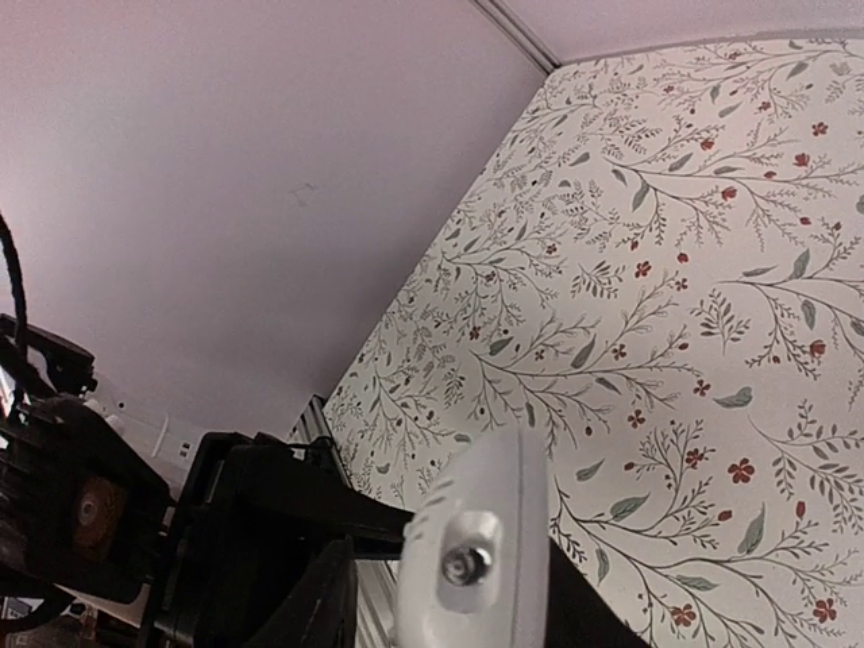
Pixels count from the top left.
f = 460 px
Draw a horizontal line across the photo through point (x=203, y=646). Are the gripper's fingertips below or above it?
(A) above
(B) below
(A) above
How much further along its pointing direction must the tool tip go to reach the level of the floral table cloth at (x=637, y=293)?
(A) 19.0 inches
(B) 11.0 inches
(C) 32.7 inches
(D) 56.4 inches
(B) 11.0 inches
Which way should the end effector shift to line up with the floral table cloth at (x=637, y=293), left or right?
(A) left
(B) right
(B) right
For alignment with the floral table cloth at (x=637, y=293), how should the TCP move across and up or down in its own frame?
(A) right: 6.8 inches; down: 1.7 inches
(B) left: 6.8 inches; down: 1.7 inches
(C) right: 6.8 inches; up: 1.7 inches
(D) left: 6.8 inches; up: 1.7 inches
(A) right: 6.8 inches; down: 1.7 inches
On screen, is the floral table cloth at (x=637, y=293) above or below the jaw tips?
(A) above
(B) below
(A) above
